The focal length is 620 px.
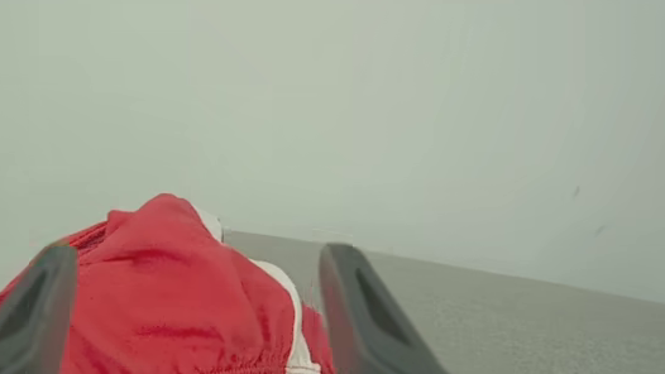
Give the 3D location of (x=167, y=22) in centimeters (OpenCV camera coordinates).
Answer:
(-17.2, -17.4, 64.2)

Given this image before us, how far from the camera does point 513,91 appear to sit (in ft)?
2.12

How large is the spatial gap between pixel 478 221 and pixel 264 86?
26.0 centimetres

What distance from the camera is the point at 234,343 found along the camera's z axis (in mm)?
280

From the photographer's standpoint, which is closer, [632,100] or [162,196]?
[162,196]

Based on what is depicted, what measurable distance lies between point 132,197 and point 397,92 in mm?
317

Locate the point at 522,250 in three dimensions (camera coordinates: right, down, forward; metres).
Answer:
(0.189, 0.067, 0.684)

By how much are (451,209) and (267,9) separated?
0.911 ft

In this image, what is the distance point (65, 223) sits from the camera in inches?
28.40

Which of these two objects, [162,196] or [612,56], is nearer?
[162,196]

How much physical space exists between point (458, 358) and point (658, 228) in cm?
35.1

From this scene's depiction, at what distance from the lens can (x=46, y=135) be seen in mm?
686

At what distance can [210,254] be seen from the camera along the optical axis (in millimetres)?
316

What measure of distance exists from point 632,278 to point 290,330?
48.7 cm

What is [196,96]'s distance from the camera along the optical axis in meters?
0.67

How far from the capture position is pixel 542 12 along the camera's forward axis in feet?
2.05

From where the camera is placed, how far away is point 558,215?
673mm

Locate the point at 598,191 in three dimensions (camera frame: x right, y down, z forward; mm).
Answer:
(250, 7, 663)

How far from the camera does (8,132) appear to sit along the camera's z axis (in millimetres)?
688

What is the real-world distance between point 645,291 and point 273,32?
452 mm

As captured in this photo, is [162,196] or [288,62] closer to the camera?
[162,196]
